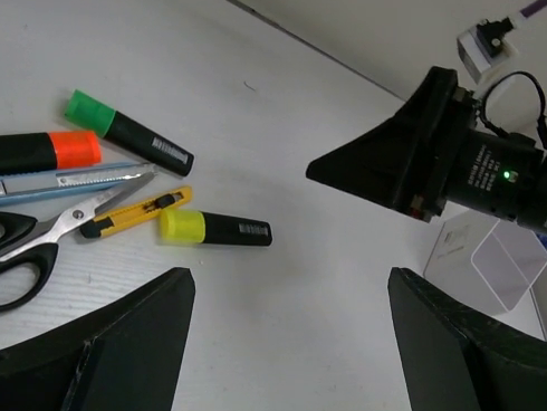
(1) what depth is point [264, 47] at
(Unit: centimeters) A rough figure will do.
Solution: The camera is separated from point [264, 47] by 54 centimeters.
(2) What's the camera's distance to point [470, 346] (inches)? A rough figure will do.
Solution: The distance from the camera to point [470, 346] is 3 inches.
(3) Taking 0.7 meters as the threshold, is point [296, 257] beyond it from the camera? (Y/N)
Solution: N.
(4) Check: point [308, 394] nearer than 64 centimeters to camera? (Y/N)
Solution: Y.
